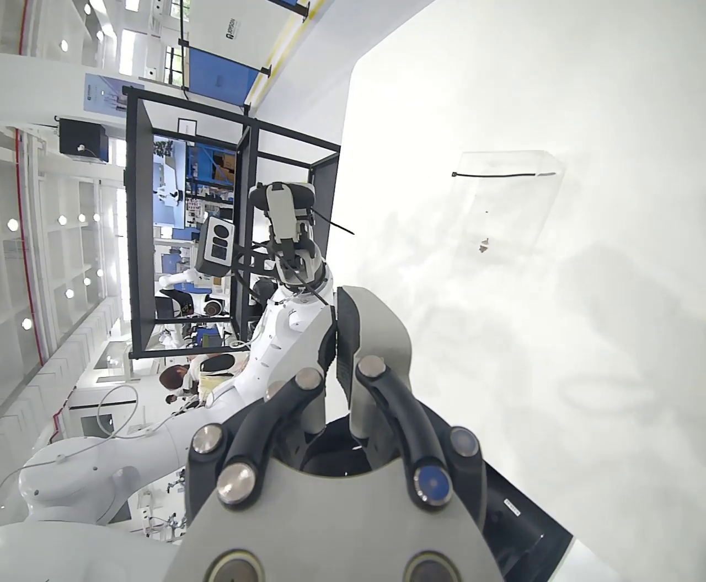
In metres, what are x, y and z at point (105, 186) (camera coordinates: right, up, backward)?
(-3.889, 1.698, -4.170)

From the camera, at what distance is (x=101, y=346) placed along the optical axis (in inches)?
168.50

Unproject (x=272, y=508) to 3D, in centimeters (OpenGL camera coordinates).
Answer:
(-1.4, -4.5, -5.3)

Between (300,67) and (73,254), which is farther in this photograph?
(73,254)

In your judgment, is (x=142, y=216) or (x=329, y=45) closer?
(x=142, y=216)

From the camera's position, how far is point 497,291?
300 millimetres

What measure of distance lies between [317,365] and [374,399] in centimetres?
2.3

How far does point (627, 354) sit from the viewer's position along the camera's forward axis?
7.76 inches

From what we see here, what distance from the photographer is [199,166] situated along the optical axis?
3649mm

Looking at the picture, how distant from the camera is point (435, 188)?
1.246 ft

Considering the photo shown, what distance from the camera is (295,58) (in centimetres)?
253.1

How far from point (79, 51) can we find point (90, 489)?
5177 mm

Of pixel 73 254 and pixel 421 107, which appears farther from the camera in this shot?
pixel 73 254

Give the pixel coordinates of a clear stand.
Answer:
[508,214]

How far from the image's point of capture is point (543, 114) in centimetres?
25.1

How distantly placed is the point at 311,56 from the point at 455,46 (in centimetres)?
256.6

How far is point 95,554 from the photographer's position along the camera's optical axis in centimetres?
23.0

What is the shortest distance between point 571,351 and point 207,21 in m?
3.519
